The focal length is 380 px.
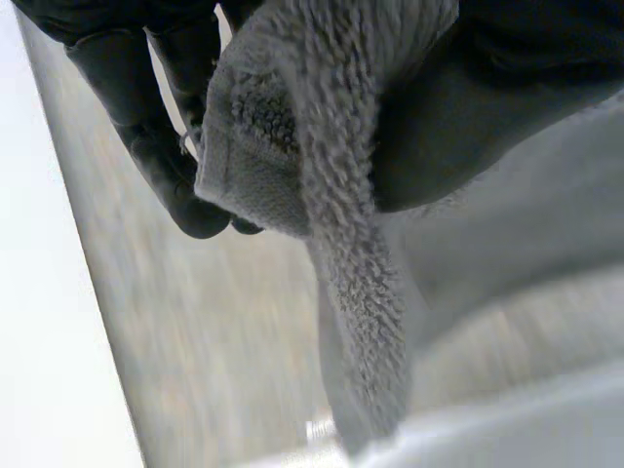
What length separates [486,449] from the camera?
1.484 ft

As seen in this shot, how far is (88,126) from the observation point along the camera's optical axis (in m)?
0.57

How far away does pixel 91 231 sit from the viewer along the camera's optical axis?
1.851ft

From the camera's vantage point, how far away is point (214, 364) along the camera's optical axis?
0.56 m

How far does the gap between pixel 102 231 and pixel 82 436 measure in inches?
10.89

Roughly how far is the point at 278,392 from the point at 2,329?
382mm

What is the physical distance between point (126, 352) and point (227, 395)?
0.16 meters

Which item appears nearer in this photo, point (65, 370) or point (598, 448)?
point (598, 448)

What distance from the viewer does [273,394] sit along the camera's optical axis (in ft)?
1.85

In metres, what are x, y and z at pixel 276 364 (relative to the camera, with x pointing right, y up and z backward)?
(-0.054, -0.187, -0.563)

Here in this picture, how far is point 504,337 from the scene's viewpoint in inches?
21.96

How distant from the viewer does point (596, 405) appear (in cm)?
47.5

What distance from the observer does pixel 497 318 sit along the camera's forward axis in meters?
0.56

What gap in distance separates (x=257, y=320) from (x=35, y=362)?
296 mm

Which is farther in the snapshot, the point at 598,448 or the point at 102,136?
the point at 102,136

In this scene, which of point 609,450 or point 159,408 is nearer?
point 609,450

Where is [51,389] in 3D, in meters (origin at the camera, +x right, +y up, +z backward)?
(-0.344, -0.200, -0.498)

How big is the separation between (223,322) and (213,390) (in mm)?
103

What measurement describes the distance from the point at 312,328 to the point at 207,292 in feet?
0.54

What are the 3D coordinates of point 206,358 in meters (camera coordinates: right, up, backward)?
(-0.158, -0.179, -0.563)

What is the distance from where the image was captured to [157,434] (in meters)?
0.56
